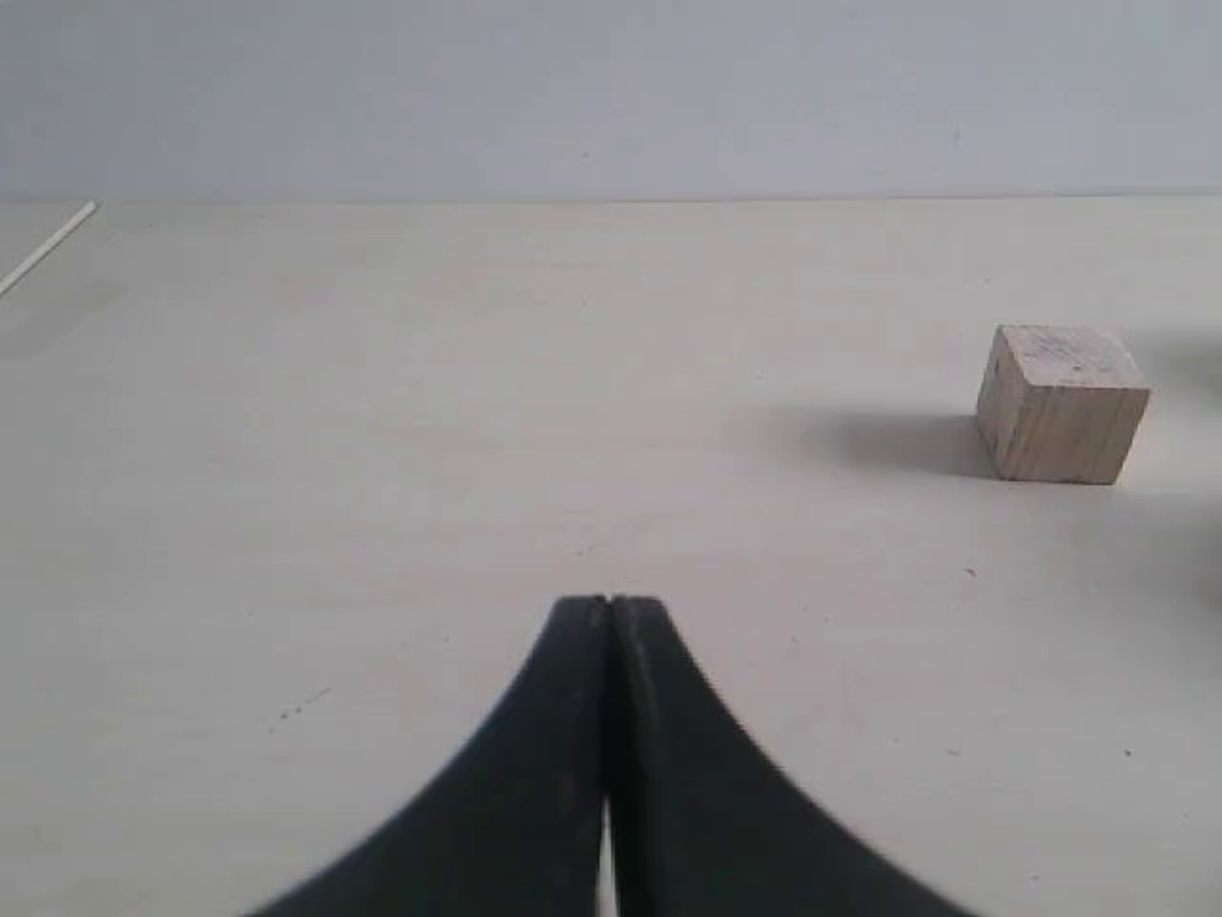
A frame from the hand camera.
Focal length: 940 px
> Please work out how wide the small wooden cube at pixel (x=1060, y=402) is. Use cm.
7.2 cm.
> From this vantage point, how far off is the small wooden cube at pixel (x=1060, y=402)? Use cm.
38.6 cm.
